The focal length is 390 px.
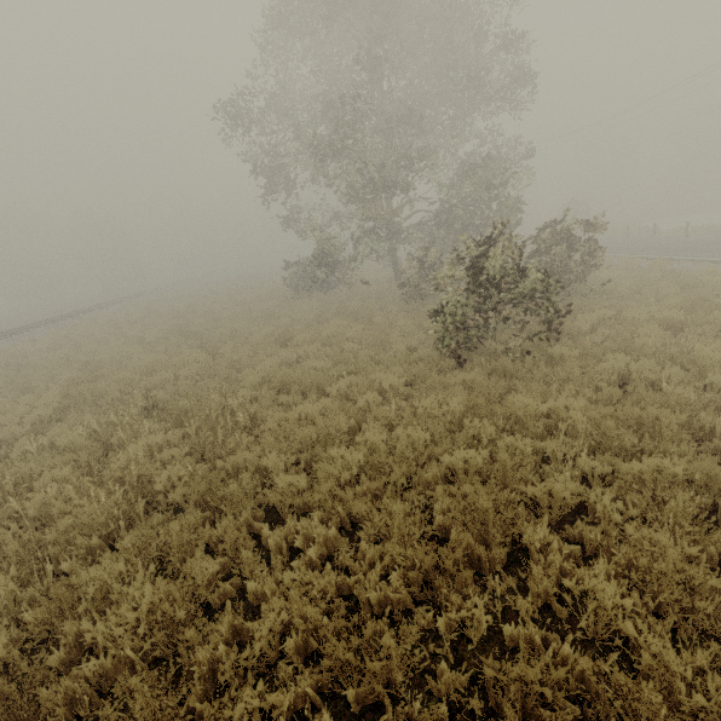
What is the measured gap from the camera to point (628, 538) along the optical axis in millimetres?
4061

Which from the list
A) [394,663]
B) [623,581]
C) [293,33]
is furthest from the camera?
[293,33]

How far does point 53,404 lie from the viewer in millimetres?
10684

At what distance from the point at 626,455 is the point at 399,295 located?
14.5m

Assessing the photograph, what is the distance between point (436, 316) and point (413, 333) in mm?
2570

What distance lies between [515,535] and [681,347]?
23.2 ft

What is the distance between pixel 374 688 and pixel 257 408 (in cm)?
599

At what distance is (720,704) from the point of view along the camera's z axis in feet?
8.23

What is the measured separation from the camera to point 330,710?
10.6ft

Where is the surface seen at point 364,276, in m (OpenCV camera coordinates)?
(0.32, -6.34, 29.13)

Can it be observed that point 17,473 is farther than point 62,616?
Yes

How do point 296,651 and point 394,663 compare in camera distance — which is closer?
point 394,663

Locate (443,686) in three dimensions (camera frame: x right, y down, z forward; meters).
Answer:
(0.68, 2.67, 3.18)

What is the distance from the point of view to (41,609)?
3970 millimetres

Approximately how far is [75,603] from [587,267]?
16.2 meters

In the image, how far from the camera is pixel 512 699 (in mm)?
2751

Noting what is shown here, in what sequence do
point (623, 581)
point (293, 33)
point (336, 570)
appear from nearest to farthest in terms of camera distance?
point (623, 581) → point (336, 570) → point (293, 33)

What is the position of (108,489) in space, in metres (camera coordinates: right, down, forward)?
(-4.17, 2.13, 6.40)

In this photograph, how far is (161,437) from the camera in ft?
24.6

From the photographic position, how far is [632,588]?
3.55 metres

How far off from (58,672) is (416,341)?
10.1 metres

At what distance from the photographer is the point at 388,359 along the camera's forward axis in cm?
1052

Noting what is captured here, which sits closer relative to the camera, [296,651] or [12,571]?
[296,651]
